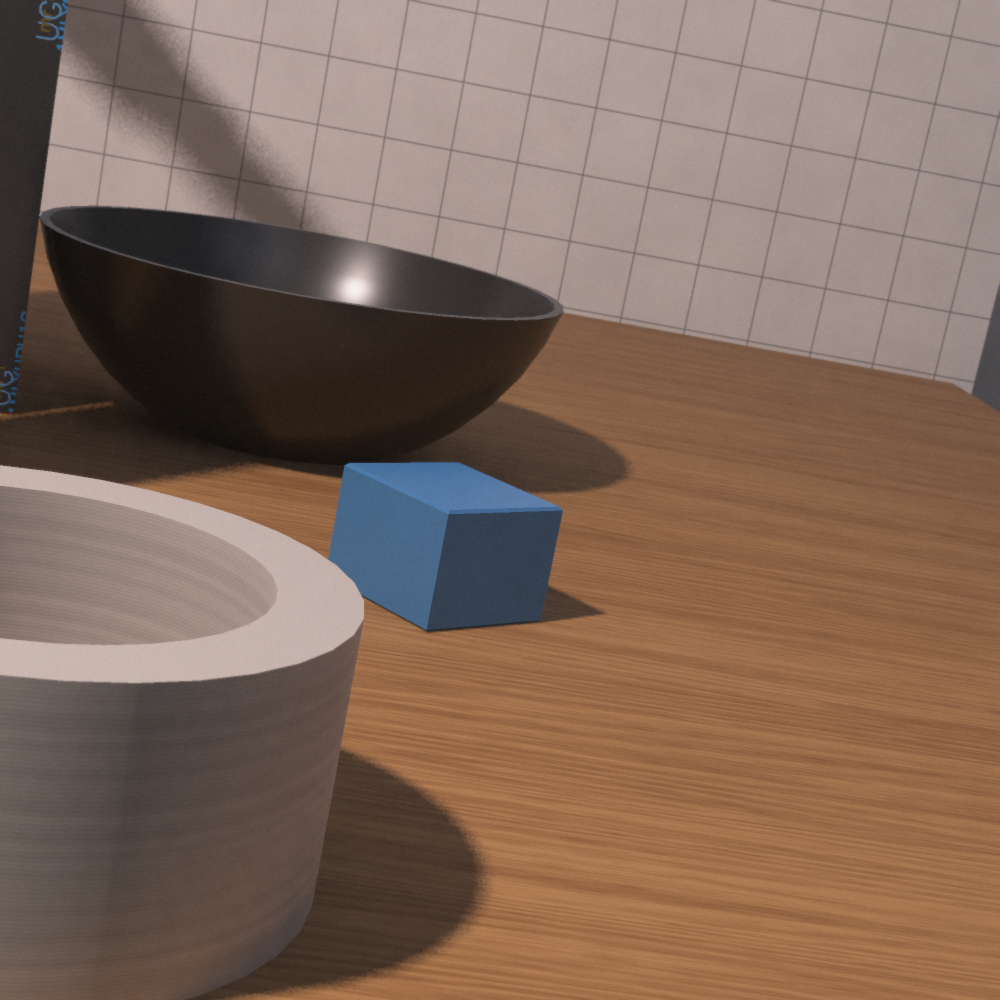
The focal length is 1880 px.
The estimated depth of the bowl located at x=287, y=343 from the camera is twenty-one inches.
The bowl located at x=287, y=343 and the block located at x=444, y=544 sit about five inches from each other.
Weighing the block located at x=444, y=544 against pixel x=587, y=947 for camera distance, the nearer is pixel x=587, y=947.
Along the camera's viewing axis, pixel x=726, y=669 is eighteen inches out.
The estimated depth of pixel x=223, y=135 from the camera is forty inches.
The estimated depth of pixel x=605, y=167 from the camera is forty-one inches.
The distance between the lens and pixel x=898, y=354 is forty-two inches.
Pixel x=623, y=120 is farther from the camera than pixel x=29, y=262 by nineteen inches.
